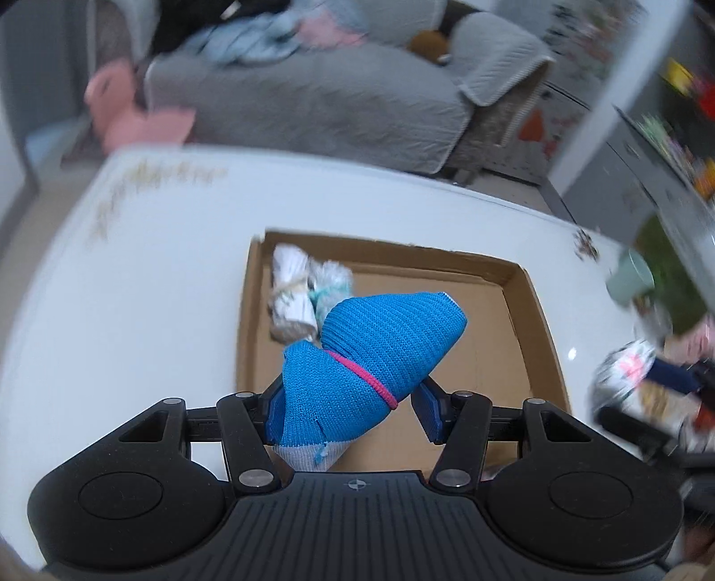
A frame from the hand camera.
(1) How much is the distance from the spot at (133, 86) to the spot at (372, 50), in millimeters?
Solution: 869 millimeters
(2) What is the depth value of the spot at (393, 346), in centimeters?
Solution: 13.1 centimeters
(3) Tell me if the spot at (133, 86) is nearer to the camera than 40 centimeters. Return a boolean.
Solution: false
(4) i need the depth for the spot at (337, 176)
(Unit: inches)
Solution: 18.7 inches
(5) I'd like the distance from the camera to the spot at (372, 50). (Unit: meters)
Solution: 1.034 meters
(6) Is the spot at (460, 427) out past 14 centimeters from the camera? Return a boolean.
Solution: false
